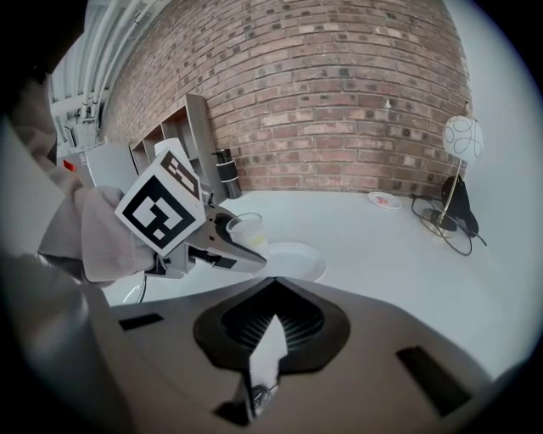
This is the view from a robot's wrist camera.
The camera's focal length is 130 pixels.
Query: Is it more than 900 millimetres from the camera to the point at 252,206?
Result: nope
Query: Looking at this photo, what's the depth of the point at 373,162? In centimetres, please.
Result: ~44.6 centimetres
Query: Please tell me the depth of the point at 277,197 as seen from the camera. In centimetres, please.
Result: ~59.7 centimetres
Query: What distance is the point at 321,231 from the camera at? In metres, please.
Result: ~0.364 metres
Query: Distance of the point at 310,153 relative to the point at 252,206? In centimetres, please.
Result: ~34.5 centimetres
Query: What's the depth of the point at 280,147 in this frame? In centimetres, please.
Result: ~54.6 centimetres
